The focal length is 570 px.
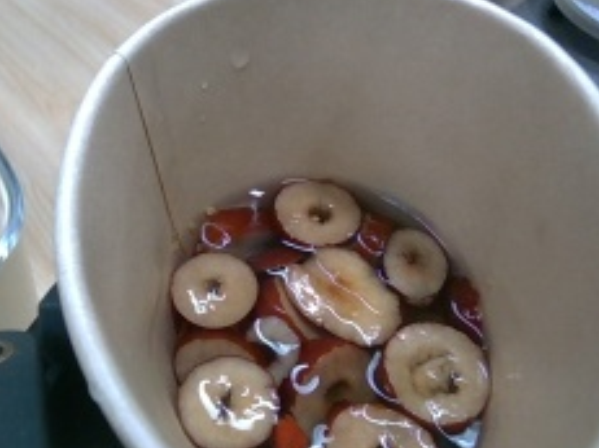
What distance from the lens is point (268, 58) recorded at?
0.11 m

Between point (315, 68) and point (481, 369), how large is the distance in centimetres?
6.5

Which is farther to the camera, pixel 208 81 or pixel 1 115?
pixel 1 115

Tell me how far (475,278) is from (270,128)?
0.06 metres

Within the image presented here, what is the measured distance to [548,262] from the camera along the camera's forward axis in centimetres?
9.2

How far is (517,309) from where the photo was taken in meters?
0.10

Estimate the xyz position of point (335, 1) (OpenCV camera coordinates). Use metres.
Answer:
(0.006, -0.040, 0.099)

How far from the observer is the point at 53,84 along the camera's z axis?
0.42m

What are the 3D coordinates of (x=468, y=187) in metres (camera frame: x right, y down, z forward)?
(0.035, -0.008, 0.118)

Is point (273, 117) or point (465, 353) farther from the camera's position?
point (273, 117)

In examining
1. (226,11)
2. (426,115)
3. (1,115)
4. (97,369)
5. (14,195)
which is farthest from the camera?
(1,115)

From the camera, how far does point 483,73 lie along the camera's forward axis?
0.10 meters

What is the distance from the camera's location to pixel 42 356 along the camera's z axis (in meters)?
0.07

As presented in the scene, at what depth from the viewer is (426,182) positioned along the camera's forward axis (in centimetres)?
13.0

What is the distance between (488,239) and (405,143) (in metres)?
0.03

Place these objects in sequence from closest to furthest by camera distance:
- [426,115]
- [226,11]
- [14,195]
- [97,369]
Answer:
[97,369]
[226,11]
[426,115]
[14,195]

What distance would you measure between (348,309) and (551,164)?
4.2 centimetres

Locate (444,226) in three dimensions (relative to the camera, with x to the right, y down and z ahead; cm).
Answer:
(3.3, 0.1, 13.1)

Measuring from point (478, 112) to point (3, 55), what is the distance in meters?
0.44

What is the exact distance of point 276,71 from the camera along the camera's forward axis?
0.11 m

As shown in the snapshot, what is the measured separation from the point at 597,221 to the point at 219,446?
6.5 cm

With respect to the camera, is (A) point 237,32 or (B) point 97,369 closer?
(B) point 97,369

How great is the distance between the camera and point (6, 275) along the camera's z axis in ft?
0.60
